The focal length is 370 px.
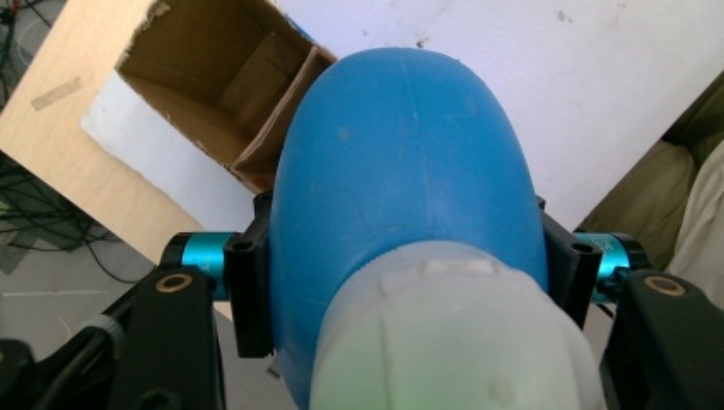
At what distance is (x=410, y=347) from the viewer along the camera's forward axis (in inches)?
2.02

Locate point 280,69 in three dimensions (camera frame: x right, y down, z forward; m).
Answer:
(-0.087, -0.145, 0.393)

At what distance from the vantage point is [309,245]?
80mm

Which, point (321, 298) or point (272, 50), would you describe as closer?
point (321, 298)

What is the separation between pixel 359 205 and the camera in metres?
0.079

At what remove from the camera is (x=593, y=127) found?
15.30 inches

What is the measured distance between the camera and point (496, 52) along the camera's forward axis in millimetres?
380

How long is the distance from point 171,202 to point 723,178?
0.688 metres

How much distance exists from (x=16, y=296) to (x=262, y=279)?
1677mm

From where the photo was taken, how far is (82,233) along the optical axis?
1.213 m

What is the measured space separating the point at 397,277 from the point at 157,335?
4.1cm

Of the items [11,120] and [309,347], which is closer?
[309,347]

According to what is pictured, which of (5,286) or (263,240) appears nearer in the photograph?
(263,240)

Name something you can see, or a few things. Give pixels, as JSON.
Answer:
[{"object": "cardboard divider", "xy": [274, 110]}]

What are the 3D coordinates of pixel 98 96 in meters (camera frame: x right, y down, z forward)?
(-0.297, -0.122, 0.413)

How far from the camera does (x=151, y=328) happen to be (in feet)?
0.205

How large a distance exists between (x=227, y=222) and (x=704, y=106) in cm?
66.4

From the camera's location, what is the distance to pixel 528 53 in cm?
37.9
